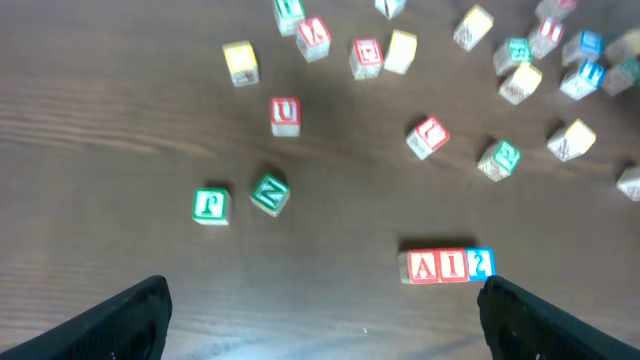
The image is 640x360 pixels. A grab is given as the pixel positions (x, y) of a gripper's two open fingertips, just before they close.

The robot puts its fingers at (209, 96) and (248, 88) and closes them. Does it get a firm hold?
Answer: No

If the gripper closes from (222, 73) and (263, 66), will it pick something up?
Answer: Yes

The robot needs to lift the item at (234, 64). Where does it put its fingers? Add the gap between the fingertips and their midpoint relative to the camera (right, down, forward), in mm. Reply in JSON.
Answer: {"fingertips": [[220, 74], [265, 66]], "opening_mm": 51, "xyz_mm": [-92, -128, 376]}

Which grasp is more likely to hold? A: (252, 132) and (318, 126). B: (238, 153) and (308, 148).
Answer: A

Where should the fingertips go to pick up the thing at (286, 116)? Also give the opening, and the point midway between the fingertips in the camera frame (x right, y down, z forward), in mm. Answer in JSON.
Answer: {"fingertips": [[262, 121], [307, 121]], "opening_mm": 50, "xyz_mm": [-41, -66, 365]}

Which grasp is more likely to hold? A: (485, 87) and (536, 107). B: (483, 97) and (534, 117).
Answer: A

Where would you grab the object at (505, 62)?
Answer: [[493, 47], [521, 106]]

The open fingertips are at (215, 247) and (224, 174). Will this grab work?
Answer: Yes

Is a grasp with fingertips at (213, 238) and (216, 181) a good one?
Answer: Yes

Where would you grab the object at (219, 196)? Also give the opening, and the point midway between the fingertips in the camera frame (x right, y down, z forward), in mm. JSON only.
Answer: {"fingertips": [[188, 209], [242, 209]], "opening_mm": 53, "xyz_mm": [-108, 29, 331]}

